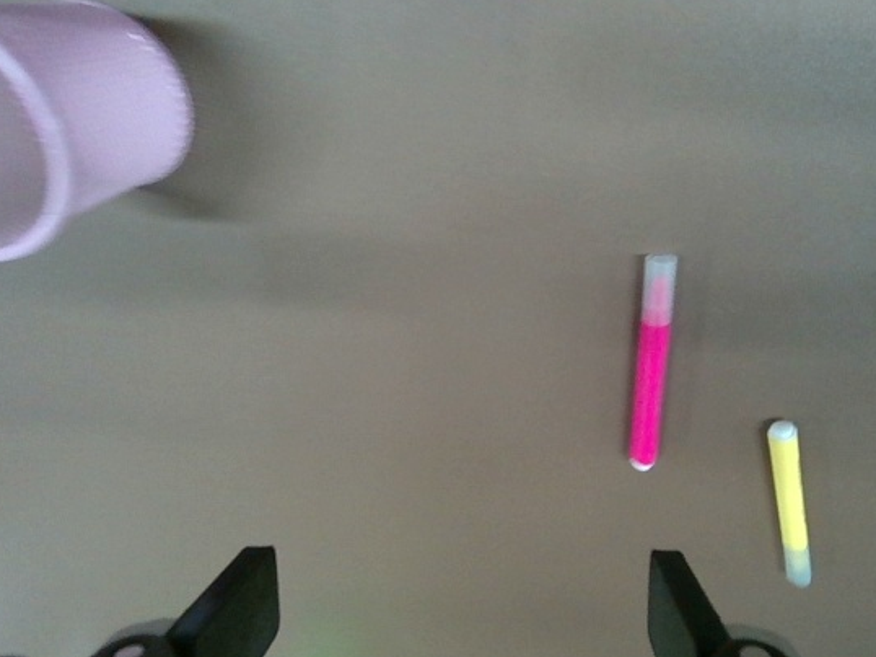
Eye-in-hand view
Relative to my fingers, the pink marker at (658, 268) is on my right.
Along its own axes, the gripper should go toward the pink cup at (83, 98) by 14.0 centimeters to the left and 14.6 centimeters up.
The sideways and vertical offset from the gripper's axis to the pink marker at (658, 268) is 8.8 centimeters to the right and 8.9 centimeters up.
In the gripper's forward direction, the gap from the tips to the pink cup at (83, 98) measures 7.4 centimeters.
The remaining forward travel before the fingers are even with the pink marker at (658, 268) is 15.9 centimeters.
